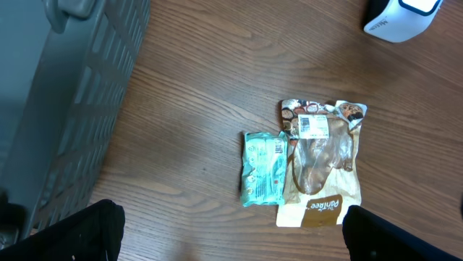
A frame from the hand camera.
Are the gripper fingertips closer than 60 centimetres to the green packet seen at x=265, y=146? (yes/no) Yes.
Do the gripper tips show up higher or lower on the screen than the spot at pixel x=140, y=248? Higher.
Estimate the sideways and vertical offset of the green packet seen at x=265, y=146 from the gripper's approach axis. Right 5.4 centimetres and down 11.7 centimetres.
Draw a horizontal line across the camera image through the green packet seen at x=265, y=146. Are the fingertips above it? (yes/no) No.
